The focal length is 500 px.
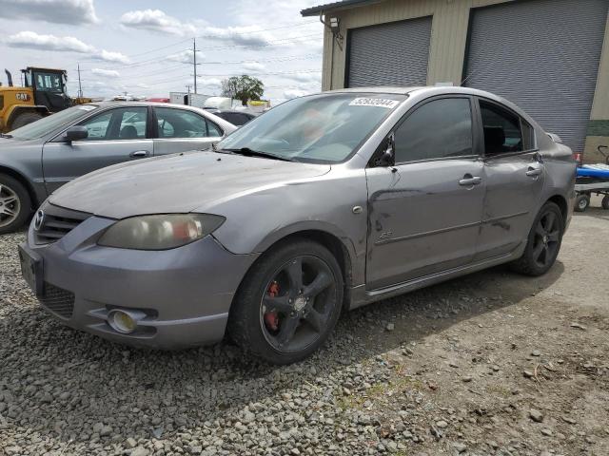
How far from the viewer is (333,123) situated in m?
3.31

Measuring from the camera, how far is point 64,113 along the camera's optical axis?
6172 mm

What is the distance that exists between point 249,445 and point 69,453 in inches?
29.1

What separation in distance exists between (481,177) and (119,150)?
4162 mm

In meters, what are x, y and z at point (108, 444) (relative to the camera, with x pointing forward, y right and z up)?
(2.12, -0.83, -0.92)

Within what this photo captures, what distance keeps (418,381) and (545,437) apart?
66cm

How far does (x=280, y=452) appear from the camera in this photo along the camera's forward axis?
2.12m

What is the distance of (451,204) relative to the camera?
3.38 metres

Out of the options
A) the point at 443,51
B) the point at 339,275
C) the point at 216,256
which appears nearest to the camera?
the point at 216,256

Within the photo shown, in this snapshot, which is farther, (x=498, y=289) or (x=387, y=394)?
(x=498, y=289)

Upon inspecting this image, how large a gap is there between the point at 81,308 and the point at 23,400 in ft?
1.67

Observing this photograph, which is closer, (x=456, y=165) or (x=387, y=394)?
(x=387, y=394)

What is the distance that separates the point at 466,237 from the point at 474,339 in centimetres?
74

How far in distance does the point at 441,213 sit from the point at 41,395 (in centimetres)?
254

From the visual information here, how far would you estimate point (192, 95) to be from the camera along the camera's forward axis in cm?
3822

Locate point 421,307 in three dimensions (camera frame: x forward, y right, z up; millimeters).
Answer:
(3732, 875, -596)

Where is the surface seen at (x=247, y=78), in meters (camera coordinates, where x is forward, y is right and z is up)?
(73.31, -8.35, 22.10)

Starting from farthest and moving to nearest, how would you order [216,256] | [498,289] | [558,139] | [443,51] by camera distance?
[443,51], [558,139], [498,289], [216,256]

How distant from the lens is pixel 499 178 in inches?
147

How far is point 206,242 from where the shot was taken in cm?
235

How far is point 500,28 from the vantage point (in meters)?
12.4

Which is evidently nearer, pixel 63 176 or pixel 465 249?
pixel 465 249

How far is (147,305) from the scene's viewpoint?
2320 mm
